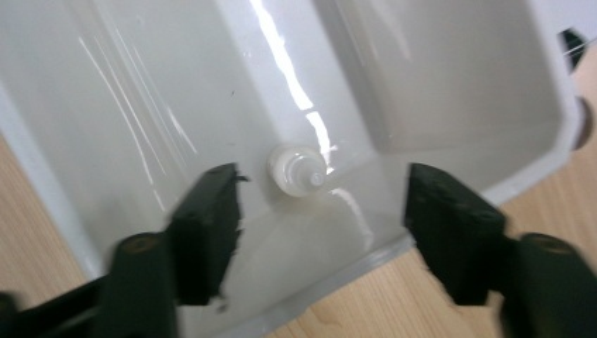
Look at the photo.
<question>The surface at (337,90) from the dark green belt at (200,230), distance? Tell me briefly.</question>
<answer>I don't see the dark green belt anywhere in the frame.</answer>
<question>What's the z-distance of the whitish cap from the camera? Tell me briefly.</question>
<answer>Approximately 7.9 inches.</answer>
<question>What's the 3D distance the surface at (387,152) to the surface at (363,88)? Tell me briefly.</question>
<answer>It's about 2.0 inches.</answer>
